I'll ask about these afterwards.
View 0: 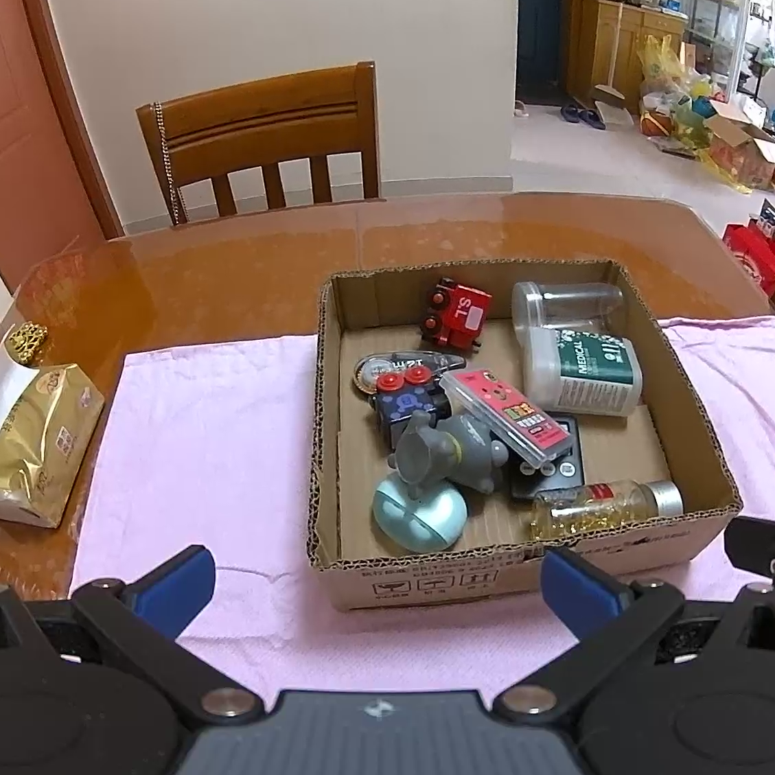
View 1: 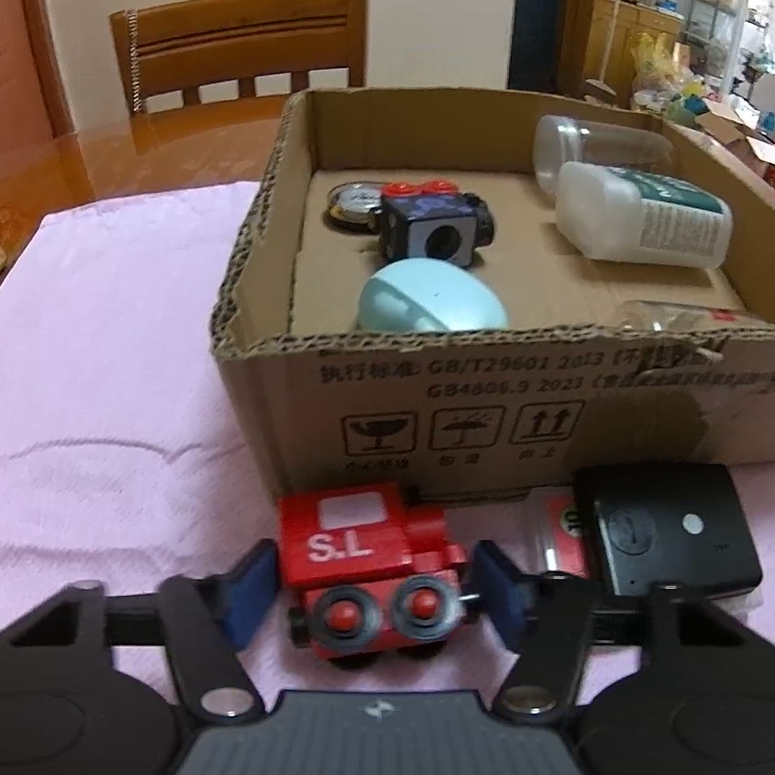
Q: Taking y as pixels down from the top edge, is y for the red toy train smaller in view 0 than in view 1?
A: yes
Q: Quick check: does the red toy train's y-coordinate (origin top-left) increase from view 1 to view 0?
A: no
